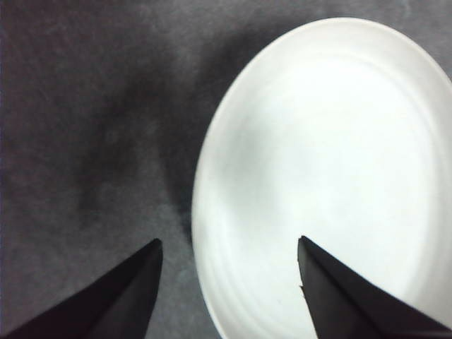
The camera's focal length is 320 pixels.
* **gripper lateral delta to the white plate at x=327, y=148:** 5.9 centimetres to the right
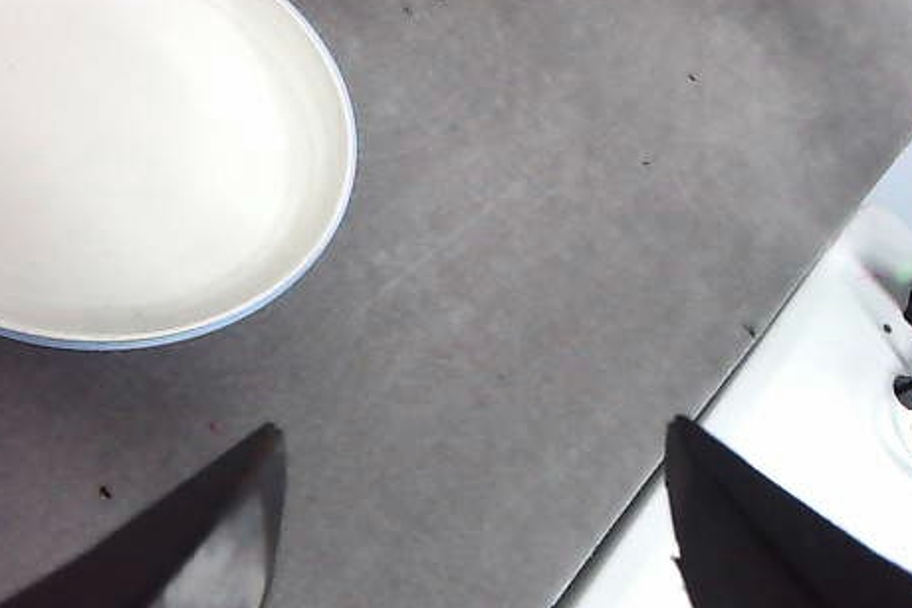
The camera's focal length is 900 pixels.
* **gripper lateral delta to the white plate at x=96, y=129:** 14.5 centimetres to the left
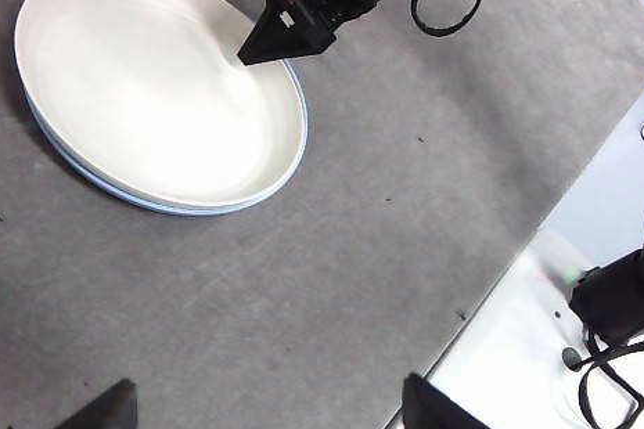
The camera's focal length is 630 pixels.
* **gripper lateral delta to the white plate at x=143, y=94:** 9.2 centimetres to the left
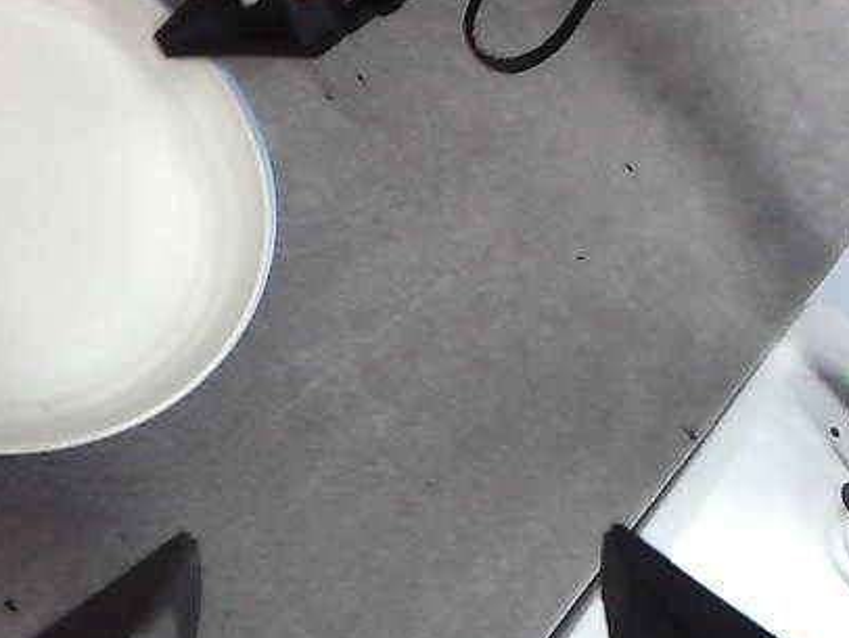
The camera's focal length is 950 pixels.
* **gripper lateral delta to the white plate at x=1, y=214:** 14.6 centimetres to the left
